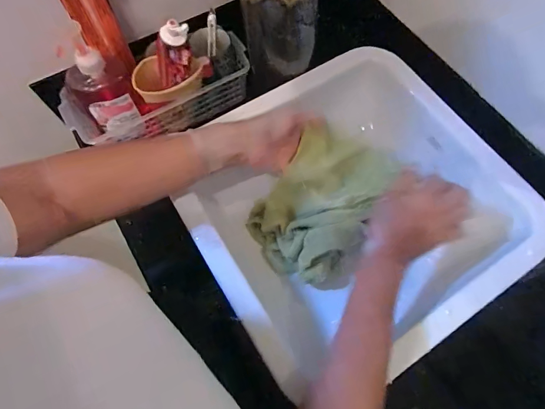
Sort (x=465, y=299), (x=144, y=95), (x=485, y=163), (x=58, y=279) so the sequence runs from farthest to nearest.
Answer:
1. (x=144, y=95)
2. (x=485, y=163)
3. (x=465, y=299)
4. (x=58, y=279)

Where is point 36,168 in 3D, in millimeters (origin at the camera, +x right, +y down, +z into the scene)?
(-218, -33, 350)

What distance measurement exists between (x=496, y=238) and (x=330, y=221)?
0.766 ft

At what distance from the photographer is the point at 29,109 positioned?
60.0 centimetres

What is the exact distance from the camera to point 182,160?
410mm

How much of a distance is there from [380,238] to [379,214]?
2.7cm

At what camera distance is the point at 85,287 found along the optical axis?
244mm

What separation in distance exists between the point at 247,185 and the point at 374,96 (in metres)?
0.236

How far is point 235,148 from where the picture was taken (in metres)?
0.431

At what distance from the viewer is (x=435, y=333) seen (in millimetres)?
374

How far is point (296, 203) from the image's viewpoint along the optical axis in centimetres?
49.9

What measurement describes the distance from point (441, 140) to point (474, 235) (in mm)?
146

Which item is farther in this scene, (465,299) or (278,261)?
(278,261)

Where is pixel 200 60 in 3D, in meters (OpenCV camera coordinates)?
(-0.112, -0.226, 0.571)

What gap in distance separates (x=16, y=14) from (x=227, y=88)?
300 millimetres

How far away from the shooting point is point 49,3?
0.523m

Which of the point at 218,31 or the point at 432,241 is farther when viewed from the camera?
the point at 218,31

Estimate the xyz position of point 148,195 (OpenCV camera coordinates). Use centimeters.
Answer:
(-13.8, -1.0, 41.3)

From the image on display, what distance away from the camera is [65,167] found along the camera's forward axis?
1.179 ft

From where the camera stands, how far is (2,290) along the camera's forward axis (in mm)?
214

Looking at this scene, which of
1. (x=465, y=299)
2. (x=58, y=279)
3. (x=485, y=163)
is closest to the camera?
(x=58, y=279)

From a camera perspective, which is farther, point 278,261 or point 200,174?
point 278,261

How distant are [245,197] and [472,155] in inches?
13.34
